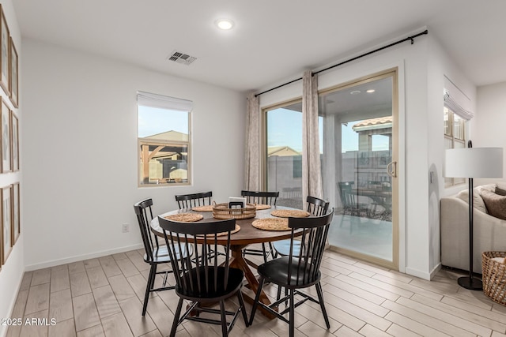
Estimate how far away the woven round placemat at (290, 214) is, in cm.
249.8
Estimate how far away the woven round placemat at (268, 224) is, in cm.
207.6
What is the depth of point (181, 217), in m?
2.287
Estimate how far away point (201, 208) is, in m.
2.732
